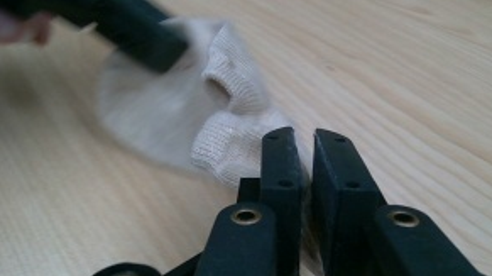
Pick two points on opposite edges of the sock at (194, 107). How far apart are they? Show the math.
Actual size ~ 7.9 cm
Edges: (128, 148), (259, 69)
Size in pixels = sqrt((259 - 128)**2 + (148 - 69)**2) = 153 px
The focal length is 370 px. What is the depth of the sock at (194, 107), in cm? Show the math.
Distance from the camera = focal length * actual size / size in pixels = 370 * 7.9 / 153 = 19.1 cm
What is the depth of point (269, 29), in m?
0.27
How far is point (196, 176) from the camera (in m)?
0.18
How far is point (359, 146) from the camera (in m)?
0.20
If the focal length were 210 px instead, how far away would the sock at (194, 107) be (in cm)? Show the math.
Distance from the camera = focal length * actual size / size in pixels = 210 * 7.9 / 153 = 10.8 cm
